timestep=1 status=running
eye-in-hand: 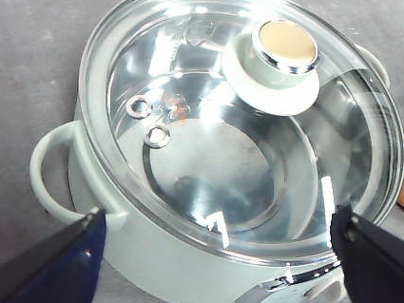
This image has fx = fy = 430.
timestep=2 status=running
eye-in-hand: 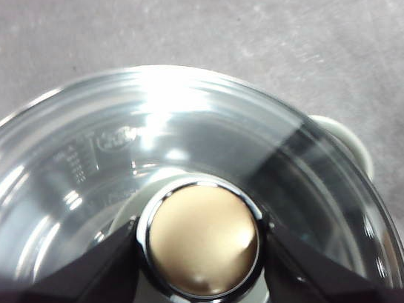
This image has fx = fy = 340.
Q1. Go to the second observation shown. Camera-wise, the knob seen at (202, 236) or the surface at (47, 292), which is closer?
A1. the surface at (47, 292)

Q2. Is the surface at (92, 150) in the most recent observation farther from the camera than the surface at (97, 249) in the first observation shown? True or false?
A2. true

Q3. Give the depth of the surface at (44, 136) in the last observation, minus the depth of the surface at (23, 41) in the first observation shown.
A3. -25.6 centimeters

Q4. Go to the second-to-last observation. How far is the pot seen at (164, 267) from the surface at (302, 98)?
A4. 14.1 centimeters

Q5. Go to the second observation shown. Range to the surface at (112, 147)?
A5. 21.6 centimeters

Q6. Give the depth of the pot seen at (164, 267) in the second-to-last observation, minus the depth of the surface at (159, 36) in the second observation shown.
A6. -14.8 centimeters

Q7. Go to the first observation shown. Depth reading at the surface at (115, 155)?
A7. 26.0 centimeters

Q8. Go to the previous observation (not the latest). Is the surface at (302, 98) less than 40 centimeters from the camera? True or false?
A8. true

